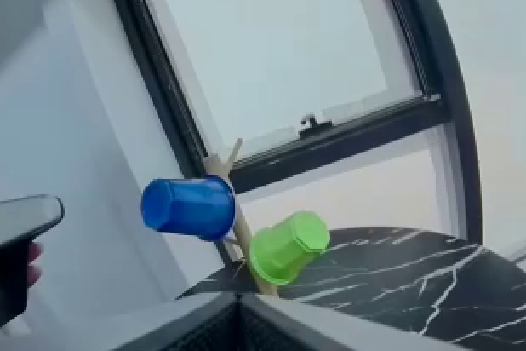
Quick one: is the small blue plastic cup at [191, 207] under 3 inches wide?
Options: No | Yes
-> Yes
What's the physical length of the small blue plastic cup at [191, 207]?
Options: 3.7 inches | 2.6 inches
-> 3.7 inches
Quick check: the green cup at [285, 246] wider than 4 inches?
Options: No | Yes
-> No
